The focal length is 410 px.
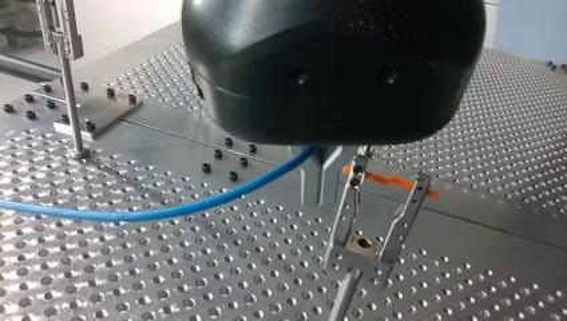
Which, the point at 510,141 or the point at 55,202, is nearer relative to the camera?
the point at 55,202

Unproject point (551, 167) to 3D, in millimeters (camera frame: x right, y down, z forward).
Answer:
(355, -2, 547)

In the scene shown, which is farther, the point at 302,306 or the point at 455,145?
the point at 455,145

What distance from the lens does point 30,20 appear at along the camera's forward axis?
2.11 meters

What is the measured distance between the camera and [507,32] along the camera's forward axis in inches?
48.35

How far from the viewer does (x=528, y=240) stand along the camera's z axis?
0.41 metres

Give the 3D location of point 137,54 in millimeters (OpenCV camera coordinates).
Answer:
(-236, -182, 643)

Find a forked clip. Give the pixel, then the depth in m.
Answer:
(401, 228), 0.189 m

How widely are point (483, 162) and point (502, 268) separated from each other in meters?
0.19

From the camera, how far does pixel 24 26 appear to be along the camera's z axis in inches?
82.93

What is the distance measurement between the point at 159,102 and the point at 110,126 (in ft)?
0.27

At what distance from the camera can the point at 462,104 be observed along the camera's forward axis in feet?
2.22

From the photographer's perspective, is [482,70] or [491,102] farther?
[482,70]

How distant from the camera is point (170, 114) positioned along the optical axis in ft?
1.67

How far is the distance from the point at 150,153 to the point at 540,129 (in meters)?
0.59

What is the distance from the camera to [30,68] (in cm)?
61.4

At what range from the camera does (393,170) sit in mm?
483

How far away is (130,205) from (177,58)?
35.8 centimetres
